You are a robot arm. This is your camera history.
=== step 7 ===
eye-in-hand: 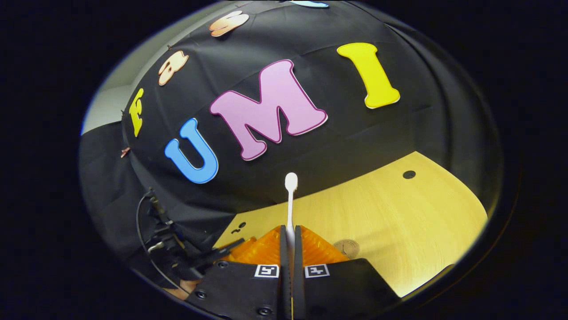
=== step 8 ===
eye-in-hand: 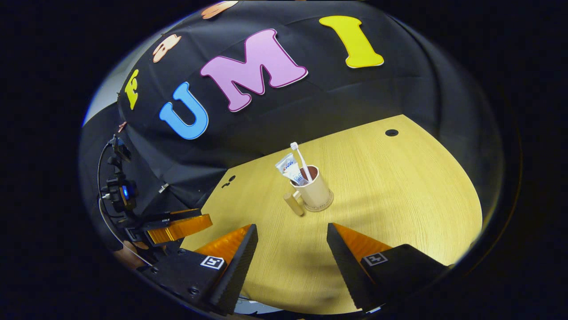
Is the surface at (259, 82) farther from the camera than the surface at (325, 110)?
no
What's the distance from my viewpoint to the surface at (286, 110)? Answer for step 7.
It's roughly 44.3 centimeters from the lens.
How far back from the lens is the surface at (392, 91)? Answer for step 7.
Approximately 34.6 centimeters.
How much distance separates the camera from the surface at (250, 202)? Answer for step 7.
Looks like 70.3 centimeters.
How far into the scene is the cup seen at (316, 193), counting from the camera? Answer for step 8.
The cup seen at (316, 193) sits about 32.4 centimeters away.
